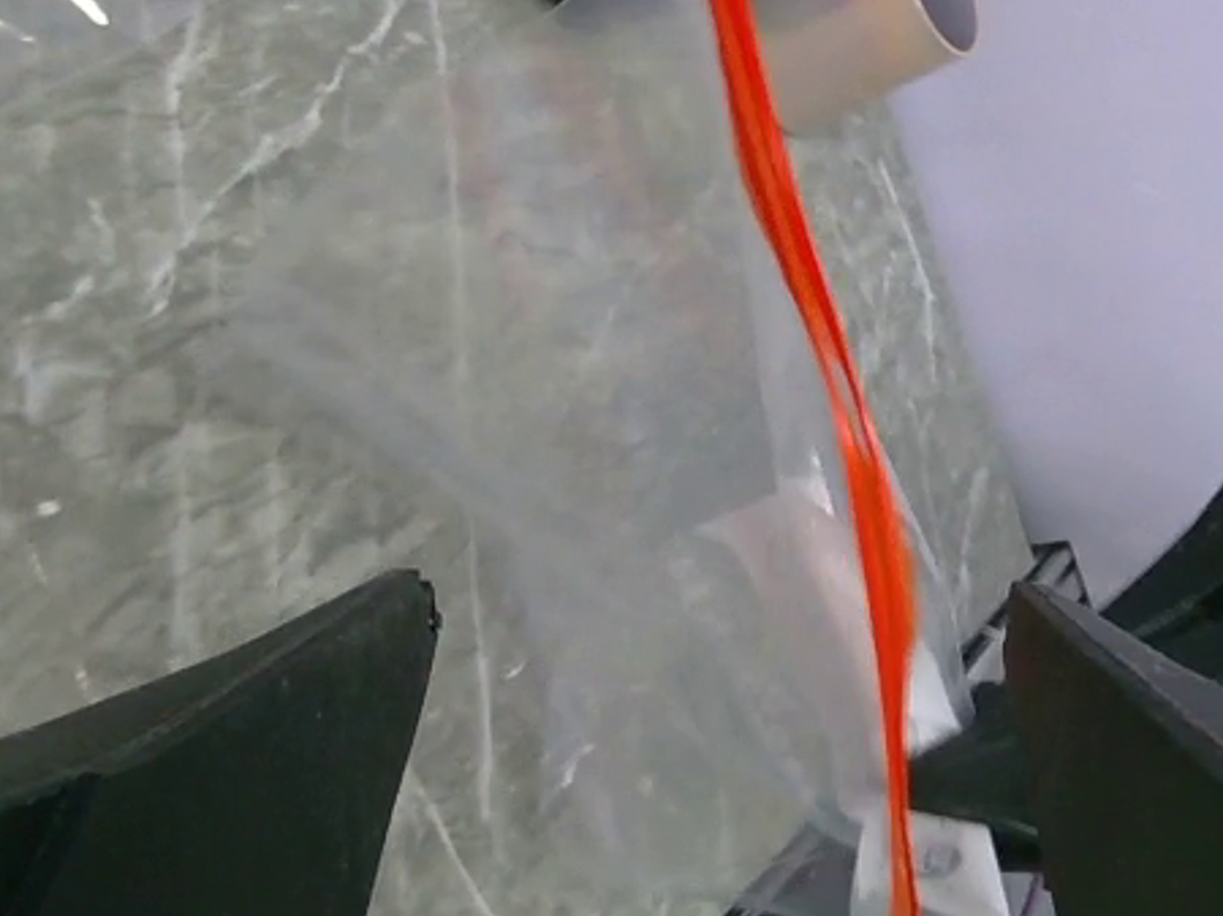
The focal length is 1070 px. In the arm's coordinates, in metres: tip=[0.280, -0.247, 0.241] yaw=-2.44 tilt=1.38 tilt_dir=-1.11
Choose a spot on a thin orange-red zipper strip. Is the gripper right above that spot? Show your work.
Thin orange-red zipper strip: at (865, 509)
Where the gripper would land: (68, 731)
Error right in the image ≈ 0.034 m
Error up in the image ≈ 0.023 m
Image right, in the arm's axes = (cos(yaw), sin(yaw)) = (cos(-2.44), sin(-2.44)) = (-0.764, -0.645)
Image up, in the arm's axes = (-sin(yaw), cos(yaw)) = (0.645, -0.764)
Move = error right × image right + error up × image up = 0.034 × (-0.764, -0.645) + 0.023 × (0.645, -0.764) = (-0.011, -0.040) m
Target = tip + move = (0.280, -0.247) + (-0.011, -0.040) = (0.269, -0.287) m
Length of the move = √((-0.011)² + (-0.040)²) = 0.041 m
Lined up (within 0.02 m)? 0.041 ≥ 0.02, so no
